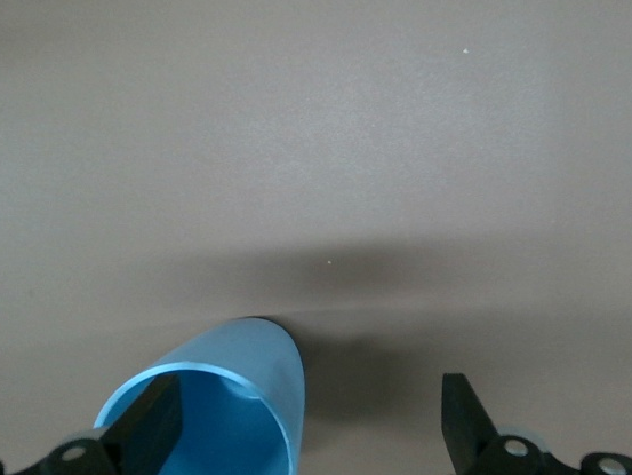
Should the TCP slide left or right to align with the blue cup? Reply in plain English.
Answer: I'm going with left.
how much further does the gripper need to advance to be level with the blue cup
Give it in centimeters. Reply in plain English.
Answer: I'd say 0.6cm.
